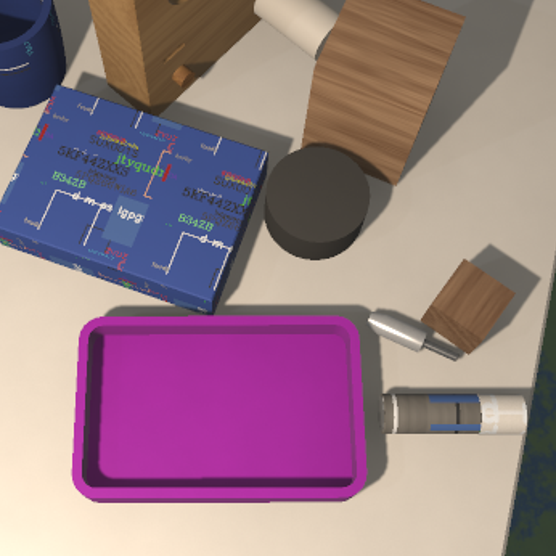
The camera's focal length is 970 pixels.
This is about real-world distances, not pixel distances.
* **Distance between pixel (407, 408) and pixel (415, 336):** 4 cm
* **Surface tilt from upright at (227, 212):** 90°
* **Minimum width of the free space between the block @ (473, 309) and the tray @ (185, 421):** 4 cm
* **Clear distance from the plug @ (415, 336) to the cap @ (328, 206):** 3 cm
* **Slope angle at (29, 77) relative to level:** 88°
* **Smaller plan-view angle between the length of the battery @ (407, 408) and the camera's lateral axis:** 1°
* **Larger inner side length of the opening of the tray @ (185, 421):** 12 cm
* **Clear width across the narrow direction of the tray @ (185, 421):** 7 cm
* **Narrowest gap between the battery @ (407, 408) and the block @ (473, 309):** 2 cm
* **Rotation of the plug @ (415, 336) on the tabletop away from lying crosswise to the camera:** 24°
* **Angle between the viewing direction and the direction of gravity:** 18°
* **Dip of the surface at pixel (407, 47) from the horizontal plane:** 0°
